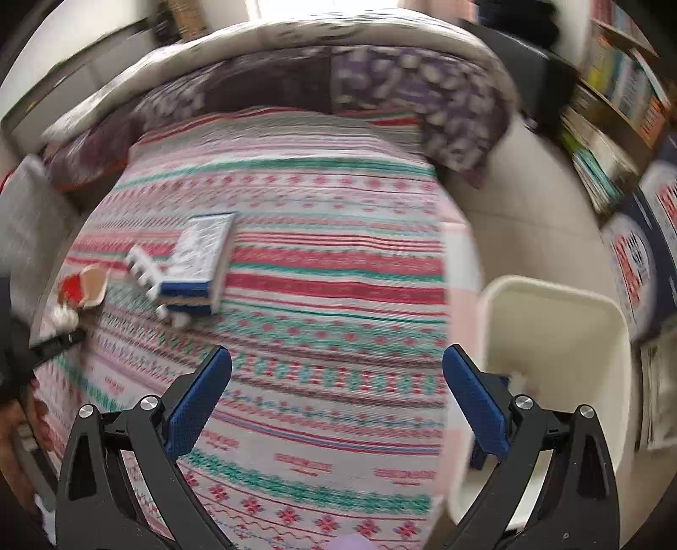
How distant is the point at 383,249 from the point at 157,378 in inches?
9.54

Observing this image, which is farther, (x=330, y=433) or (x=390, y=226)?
(x=390, y=226)

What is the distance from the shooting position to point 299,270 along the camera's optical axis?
224 millimetres

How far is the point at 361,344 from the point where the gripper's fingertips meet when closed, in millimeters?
63

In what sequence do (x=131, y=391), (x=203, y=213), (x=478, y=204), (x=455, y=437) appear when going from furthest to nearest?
(x=478, y=204) > (x=203, y=213) > (x=131, y=391) > (x=455, y=437)

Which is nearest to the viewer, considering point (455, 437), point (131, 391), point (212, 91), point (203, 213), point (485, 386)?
point (485, 386)

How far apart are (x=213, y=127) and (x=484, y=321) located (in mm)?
488

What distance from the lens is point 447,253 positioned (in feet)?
0.72

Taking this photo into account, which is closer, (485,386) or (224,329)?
(485,386)

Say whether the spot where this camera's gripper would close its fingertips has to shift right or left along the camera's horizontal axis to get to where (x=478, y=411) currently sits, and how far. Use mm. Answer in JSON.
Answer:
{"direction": "right", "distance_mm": 48}

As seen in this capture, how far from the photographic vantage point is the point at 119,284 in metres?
0.24

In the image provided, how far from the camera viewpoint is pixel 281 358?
190 millimetres

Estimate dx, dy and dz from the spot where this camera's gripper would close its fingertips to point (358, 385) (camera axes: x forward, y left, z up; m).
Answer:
(0.046, -0.013, -0.041)

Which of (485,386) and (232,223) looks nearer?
(485,386)

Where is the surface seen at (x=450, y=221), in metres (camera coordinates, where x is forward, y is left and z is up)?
(0.236, -0.110, 0.054)

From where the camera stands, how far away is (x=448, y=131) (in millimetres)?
335

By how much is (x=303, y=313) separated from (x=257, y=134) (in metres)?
0.29

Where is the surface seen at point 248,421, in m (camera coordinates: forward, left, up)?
(0.168, 0.068, -0.109)

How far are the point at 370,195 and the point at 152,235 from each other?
0.893 ft

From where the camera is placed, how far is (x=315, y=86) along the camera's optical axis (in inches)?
13.86

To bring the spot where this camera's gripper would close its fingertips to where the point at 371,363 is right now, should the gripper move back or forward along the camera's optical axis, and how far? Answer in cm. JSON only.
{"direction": "forward", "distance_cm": 5.3}

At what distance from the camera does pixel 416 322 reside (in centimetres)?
19.2

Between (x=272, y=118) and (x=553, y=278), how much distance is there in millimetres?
689

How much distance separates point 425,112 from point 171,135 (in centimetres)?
48.8

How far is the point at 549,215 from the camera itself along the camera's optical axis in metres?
0.56

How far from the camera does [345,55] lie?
319 mm

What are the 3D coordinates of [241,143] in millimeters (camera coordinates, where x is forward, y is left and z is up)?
(325, 141, 193)
